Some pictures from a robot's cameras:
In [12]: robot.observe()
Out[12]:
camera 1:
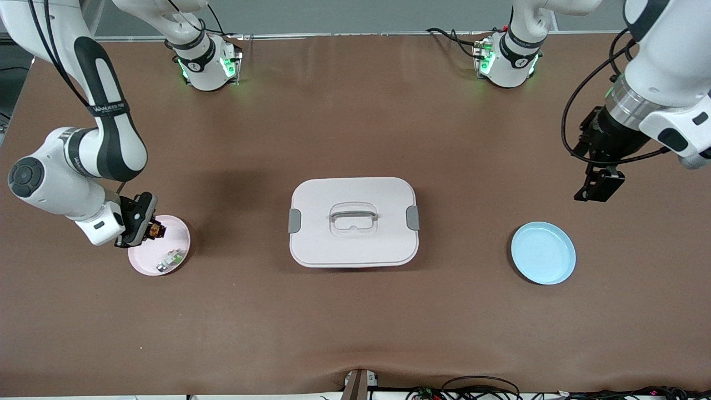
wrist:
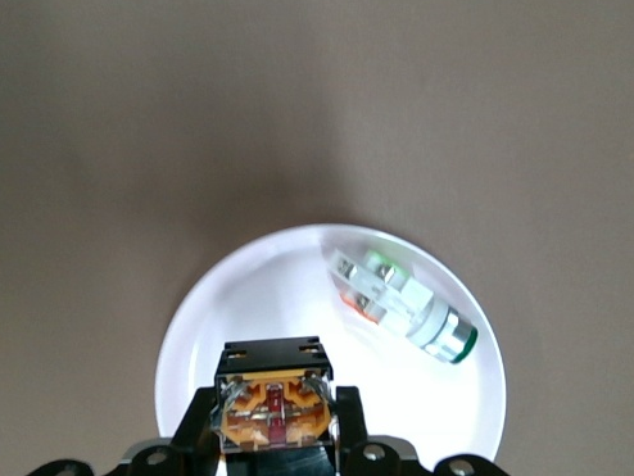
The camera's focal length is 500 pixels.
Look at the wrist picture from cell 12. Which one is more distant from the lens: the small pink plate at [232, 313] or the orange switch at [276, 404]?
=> The small pink plate
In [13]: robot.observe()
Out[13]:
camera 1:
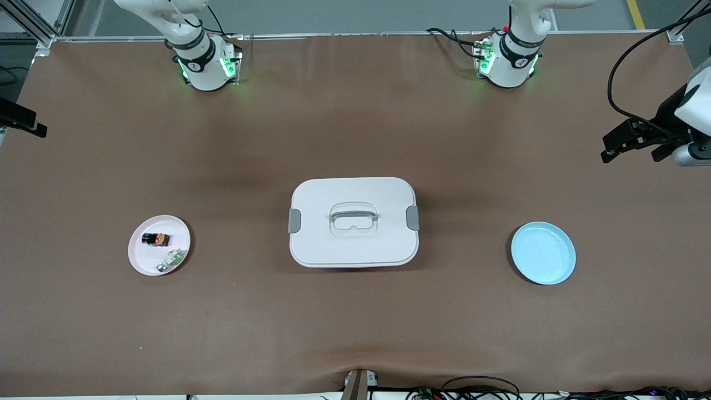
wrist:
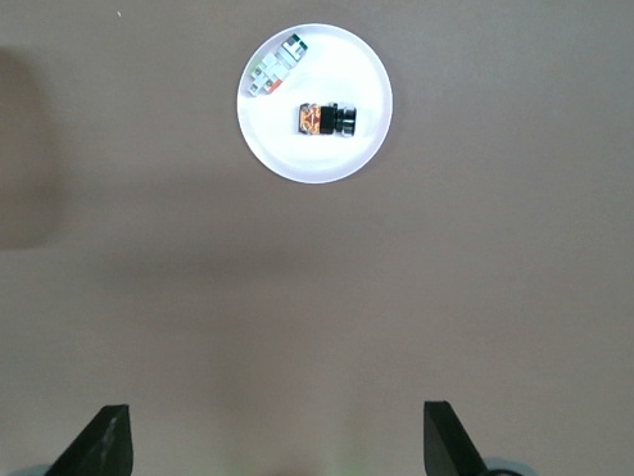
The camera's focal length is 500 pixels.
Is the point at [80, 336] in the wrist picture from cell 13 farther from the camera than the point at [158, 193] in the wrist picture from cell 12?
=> Yes
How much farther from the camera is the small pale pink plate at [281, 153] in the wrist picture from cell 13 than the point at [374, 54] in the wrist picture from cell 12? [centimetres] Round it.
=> 35 cm
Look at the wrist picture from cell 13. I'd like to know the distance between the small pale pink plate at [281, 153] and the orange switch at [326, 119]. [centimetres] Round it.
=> 7 cm
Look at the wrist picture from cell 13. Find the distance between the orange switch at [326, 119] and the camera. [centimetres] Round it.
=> 58 cm
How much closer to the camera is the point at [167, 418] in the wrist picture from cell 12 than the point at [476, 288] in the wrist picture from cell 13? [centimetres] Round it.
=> 39 cm
